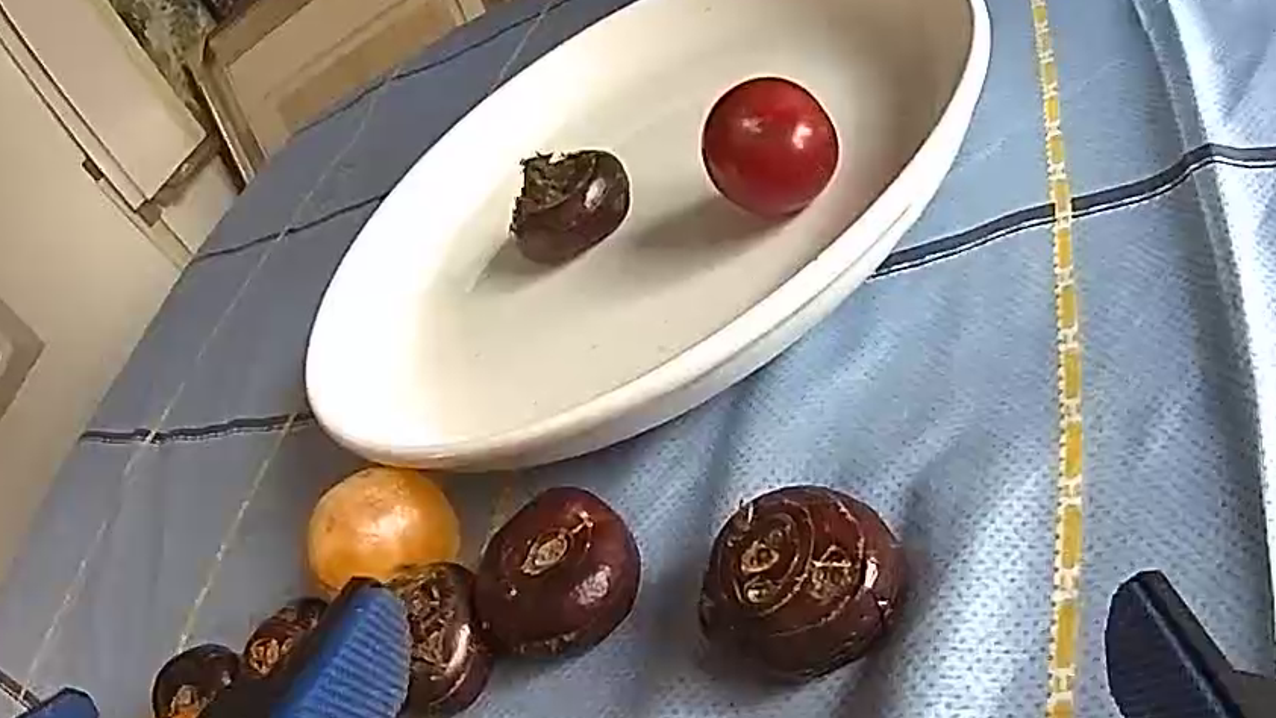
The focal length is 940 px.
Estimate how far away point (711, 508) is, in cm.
22.0
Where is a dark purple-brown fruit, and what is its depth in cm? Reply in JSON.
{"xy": [810, 571], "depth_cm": 17.1}
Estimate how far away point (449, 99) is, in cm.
55.4
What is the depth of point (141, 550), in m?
0.359
